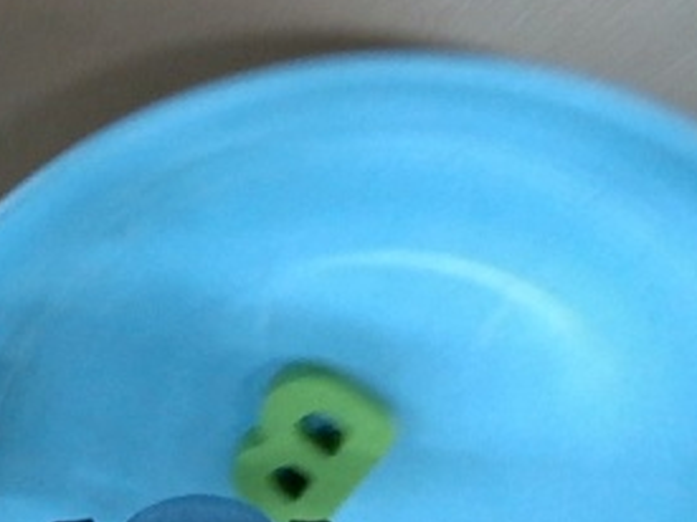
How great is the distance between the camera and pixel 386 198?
0.17 meters

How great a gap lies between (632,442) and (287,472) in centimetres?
6.7

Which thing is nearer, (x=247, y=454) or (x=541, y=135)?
(x=541, y=135)

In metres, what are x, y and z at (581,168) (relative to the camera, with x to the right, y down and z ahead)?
(0.039, -0.016, 0.171)

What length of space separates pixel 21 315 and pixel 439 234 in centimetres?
7.6

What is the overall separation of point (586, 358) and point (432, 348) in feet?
0.10

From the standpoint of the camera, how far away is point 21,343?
175 mm

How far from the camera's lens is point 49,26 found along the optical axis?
16.8 cm

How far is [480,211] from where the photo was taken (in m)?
0.18

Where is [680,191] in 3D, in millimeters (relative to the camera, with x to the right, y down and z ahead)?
(56, -12, 172)

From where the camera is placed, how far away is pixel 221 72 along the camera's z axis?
0.17 meters

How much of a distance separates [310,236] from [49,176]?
0.158 feet

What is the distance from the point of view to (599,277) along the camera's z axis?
183mm

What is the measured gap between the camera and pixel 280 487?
7.50 inches

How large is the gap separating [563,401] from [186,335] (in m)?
0.07

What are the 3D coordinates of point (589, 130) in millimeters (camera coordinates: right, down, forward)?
(39, -22, 166)

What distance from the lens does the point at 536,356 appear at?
19.0cm

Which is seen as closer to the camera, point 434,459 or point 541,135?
point 541,135

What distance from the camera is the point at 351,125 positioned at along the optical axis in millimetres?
164

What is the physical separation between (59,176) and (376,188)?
2.15 inches
